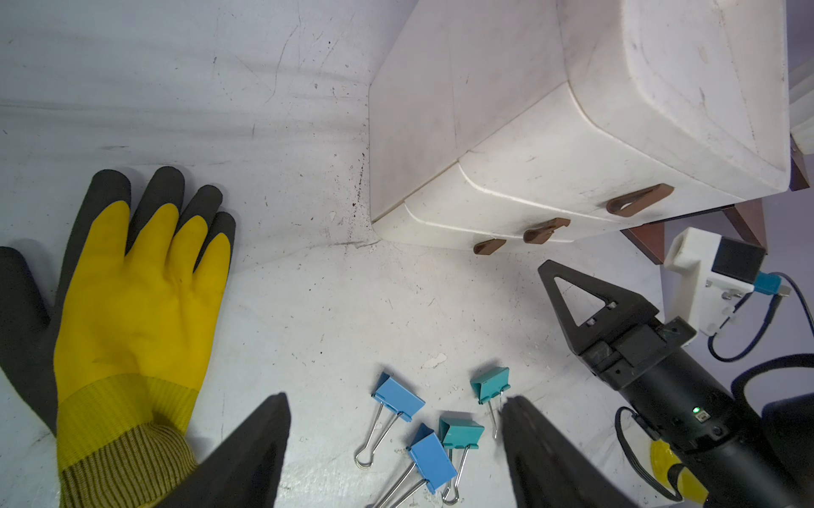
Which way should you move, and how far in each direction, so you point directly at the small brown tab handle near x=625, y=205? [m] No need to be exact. right by 0.17, up by 0.02
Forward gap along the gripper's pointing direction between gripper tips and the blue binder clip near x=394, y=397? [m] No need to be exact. 0.13
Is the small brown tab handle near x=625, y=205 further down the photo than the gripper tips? no
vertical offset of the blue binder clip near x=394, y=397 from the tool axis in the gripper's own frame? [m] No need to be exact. down by 0.17
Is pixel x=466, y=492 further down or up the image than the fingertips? down
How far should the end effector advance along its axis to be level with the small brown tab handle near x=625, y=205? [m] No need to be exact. 0.15
